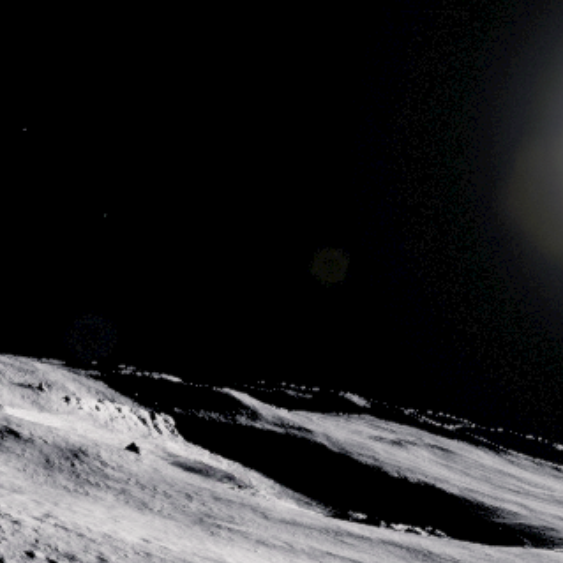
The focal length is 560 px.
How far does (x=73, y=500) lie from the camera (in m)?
39.9

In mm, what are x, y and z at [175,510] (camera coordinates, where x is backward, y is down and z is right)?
(-45876, 19475, -9096)

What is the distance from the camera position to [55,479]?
48.8 metres

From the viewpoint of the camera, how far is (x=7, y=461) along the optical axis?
51.0 metres

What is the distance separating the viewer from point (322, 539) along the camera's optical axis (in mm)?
47758

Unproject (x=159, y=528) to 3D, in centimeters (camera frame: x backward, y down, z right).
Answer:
(-3359, 1540, -766)

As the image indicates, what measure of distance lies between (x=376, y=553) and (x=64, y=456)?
1359 inches

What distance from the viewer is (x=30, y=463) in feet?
173

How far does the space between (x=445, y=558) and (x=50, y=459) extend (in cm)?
3968

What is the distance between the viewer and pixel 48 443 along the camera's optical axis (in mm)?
63691

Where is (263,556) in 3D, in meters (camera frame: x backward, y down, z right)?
(-31.87, 15.98, -1.20)

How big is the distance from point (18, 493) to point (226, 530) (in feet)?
49.7

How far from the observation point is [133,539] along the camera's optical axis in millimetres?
24840

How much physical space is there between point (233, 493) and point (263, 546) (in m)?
31.7

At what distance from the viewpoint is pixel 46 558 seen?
16.9 metres

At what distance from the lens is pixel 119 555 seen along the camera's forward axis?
65.5 feet
